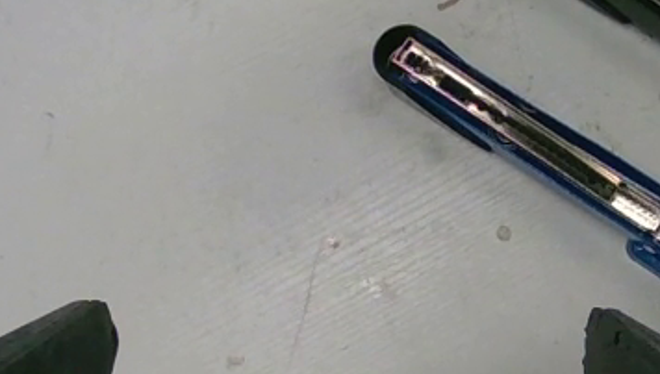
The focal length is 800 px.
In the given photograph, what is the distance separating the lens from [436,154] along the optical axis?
36.7cm

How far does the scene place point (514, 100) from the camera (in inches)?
13.35

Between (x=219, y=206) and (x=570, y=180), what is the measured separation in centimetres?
16.2

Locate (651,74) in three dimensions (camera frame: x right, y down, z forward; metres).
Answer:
(0.144, -0.050, 0.352)

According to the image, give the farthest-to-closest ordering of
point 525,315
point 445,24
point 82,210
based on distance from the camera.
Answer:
point 82,210
point 445,24
point 525,315

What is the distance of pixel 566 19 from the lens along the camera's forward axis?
0.363m

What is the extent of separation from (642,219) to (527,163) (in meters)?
0.052

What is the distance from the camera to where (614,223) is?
0.347m

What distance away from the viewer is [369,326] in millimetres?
363

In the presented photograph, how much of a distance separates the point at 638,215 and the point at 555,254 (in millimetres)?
42

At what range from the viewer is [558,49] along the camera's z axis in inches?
14.26

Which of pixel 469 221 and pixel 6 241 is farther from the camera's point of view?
pixel 6 241

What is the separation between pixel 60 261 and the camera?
0.398 metres

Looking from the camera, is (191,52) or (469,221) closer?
(469,221)

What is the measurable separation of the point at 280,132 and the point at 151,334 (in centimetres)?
11.4

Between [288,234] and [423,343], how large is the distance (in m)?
0.080

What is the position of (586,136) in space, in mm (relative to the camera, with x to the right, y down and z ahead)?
(115, -23, 354)

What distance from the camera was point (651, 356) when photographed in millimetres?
110

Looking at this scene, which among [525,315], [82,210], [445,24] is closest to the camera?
[525,315]

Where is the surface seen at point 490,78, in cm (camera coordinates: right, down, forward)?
(7.0, -4.6, 34.5)

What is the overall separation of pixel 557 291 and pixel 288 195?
5.13 inches

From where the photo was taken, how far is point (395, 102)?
374 millimetres

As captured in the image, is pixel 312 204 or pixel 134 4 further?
pixel 134 4
